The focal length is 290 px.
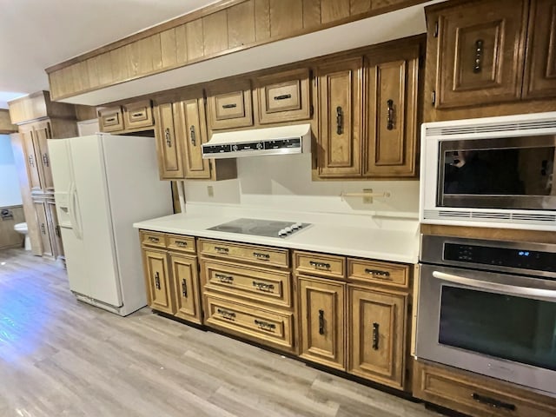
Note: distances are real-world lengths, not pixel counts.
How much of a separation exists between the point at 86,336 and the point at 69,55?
258 cm

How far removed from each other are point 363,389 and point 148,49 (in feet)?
9.56

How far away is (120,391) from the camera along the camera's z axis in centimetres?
200

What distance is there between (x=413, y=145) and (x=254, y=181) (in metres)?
1.46

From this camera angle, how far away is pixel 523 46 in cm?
127

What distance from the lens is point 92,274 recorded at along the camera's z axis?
3064mm

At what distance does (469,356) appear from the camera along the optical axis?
5.06 ft

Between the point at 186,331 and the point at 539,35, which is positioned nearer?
the point at 539,35

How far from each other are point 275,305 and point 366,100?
159 cm

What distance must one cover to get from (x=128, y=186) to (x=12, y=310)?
197cm

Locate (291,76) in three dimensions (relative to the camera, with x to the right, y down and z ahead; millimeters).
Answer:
(99, -967, 2148)

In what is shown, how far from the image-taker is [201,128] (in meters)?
2.64

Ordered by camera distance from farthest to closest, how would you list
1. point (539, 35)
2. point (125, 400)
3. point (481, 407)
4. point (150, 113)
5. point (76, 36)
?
1. point (150, 113)
2. point (76, 36)
3. point (125, 400)
4. point (481, 407)
5. point (539, 35)

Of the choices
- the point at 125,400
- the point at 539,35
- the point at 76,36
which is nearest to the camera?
the point at 539,35

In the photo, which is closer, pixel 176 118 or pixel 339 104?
pixel 339 104

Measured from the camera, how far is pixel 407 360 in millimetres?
1764

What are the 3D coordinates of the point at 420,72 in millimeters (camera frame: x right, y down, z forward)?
(865, -823, 1770)

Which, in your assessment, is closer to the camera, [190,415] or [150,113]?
[190,415]

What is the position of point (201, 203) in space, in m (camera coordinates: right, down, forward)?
(-0.85, -0.05, 3.25)

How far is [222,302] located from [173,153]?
1.52m

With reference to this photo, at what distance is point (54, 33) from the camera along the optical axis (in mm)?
2238

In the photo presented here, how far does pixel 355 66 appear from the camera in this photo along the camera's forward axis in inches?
76.1

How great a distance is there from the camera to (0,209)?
17.9 feet
